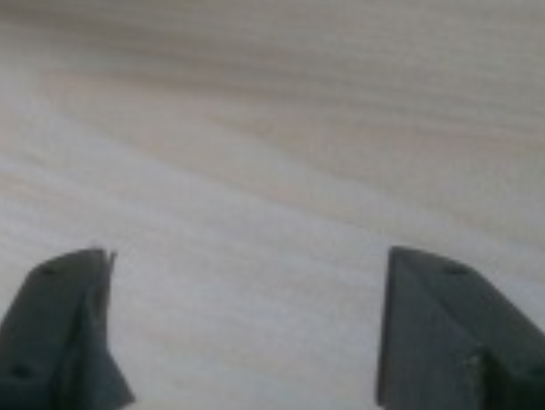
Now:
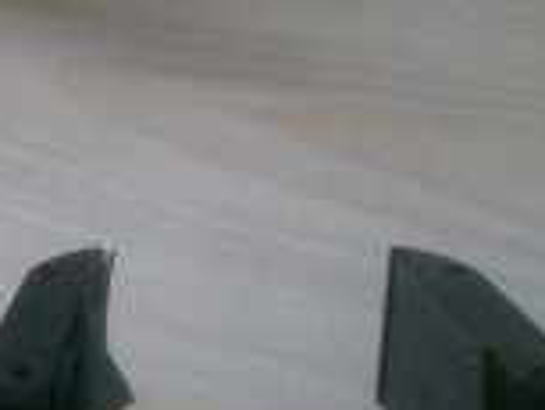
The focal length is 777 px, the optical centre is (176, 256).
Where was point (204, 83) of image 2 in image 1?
[187, 95]
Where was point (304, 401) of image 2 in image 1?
out of view
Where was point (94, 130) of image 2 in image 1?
[77, 140]
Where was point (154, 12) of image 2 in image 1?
[138, 22]
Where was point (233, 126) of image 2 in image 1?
[215, 138]
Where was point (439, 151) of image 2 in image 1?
[417, 165]
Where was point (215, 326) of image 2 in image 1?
[196, 337]
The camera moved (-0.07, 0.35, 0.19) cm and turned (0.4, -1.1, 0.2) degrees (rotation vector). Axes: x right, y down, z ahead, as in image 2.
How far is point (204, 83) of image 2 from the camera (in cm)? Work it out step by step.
Match in image 1: (187, 95)
Lens distortion: small
With the camera's turn undone = (187, 95) rotated by (-0.4, 1.1, -0.2) degrees = (201, 101)
Disparity in y = 101 - 83 = 18 px
Pixels from centre = 101 - 256 = -155 px
Depth = (focal length * move down - pixels from centre * move ahead) / disparity = (777 * 0.35 - (-155) * 0.19) / 18 = (271.95 - (-29.45)) / 18 = 301.4 / 18 = 16.7 cm
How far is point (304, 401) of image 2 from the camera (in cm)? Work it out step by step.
Match in image 1: out of view, so can't triangulate
Depth by eye: about 14.3 cm
